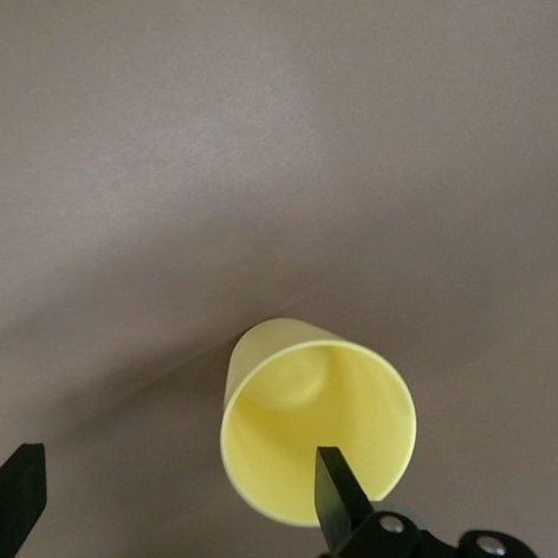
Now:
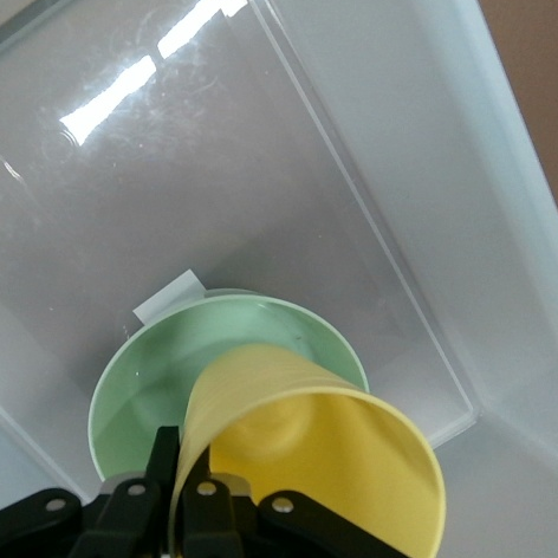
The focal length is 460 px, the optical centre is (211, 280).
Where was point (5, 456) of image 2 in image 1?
out of view
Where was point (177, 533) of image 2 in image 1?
on the gripper
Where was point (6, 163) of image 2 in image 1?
out of view
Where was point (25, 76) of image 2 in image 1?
out of view
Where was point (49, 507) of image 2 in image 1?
on the gripper
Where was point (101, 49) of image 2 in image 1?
out of view
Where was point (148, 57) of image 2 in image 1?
out of view
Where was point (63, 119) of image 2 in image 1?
out of view
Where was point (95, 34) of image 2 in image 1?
out of view
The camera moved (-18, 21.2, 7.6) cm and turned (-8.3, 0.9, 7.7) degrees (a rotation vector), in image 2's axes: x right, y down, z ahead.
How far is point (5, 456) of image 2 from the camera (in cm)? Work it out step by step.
Same point in image 1: out of view, so can't triangulate
Depth ≈ 22.0 cm
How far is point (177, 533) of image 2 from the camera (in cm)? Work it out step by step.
Same point in image 1: it moves with the camera, so can't triangulate
Depth ≈ 11.9 cm
